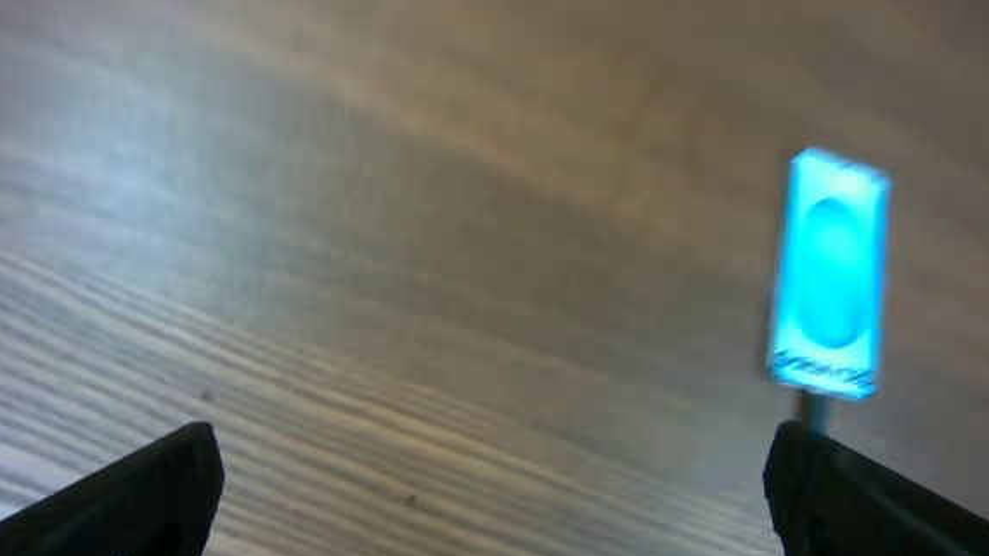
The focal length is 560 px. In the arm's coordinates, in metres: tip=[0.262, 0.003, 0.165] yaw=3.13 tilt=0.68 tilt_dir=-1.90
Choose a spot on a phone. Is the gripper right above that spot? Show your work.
Phone: at (832, 276)
Going straight down, the gripper lands at: (402, 393)
Gap right in the picture ~ 0.255 m
Gap up in the picture ~ 0.068 m
Picture right, in the arm's axes = (cos(yaw), sin(yaw)) = (cos(3.13), sin(3.13)) = (-1.000, 0.012)
Picture up, in the arm's axes = (-sin(yaw), cos(yaw)) = (-0.012, -1.000)
Move = gap right * picture right + gap up * picture up = 0.255 * (-1.000, 0.012) + 0.068 * (-0.012, -1.000) = (-0.256, -0.065) m
Goal = tip + move = (0.262, 0.003) + (-0.256, -0.065) = (0.006, -0.062) m
Length of the move = sqrt((-0.256)**2 + (-0.065)**2) = 0.264 m
Lined up (within 0.02 m)? 0.264 >= 0.02, so no
